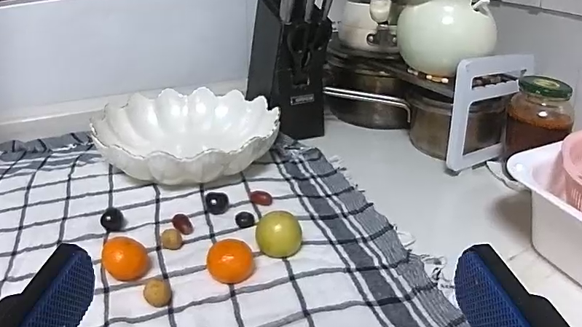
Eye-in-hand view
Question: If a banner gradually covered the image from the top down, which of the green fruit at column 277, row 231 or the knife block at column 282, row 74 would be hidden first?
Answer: the knife block

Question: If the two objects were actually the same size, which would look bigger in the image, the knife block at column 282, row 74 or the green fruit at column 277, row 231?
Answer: the green fruit

